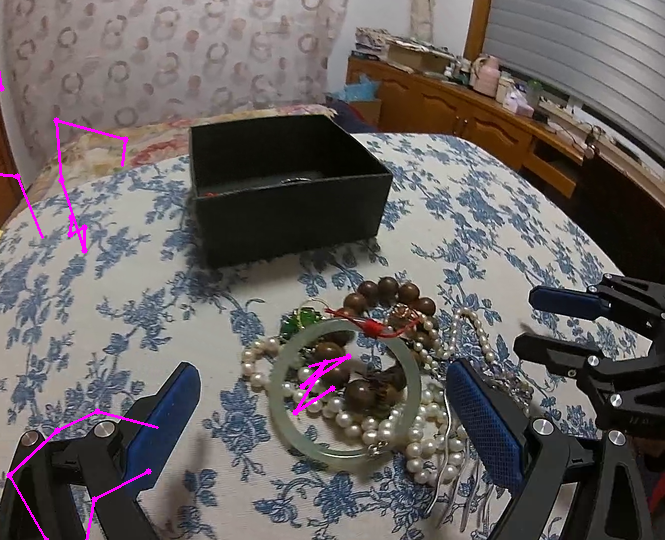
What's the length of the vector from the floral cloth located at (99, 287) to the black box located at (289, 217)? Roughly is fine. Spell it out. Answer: six inches
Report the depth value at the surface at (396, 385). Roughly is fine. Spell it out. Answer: five inches
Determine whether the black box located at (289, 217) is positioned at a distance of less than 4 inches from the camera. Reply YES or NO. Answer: NO
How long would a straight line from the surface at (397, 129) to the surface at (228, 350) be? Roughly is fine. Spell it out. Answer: seventy-four inches
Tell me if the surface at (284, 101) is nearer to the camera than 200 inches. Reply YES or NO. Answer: YES
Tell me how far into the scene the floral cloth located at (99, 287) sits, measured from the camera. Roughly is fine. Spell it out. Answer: seven inches
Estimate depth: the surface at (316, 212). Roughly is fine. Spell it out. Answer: eight inches
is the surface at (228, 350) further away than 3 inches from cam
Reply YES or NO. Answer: YES
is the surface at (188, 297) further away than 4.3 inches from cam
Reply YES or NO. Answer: YES
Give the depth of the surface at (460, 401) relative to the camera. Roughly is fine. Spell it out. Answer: four inches
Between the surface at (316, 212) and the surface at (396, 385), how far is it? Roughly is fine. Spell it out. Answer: five inches
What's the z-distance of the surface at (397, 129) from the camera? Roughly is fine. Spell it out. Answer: sixty-eight inches
